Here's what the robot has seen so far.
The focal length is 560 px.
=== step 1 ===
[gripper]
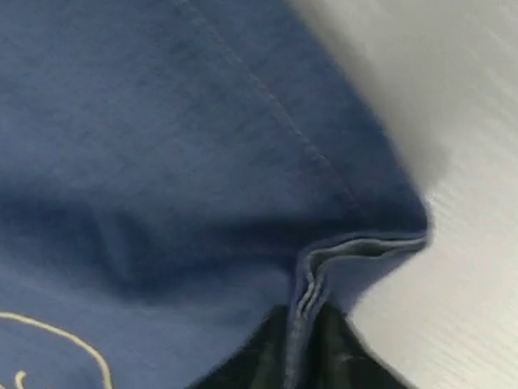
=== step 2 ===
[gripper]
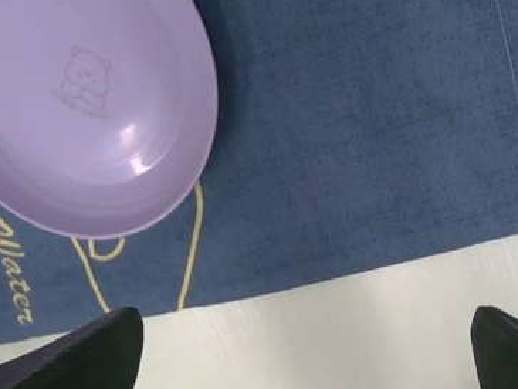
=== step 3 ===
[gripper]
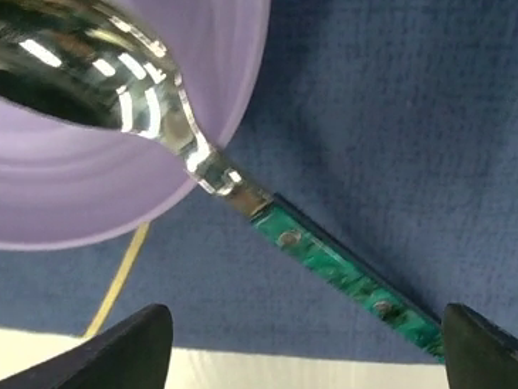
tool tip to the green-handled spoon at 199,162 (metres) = 0.050
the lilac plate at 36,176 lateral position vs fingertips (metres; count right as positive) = -0.094
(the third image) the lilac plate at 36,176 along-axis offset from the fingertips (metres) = 0.059
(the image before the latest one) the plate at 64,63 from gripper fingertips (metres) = 0.288
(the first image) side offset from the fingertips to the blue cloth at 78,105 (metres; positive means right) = -0.062
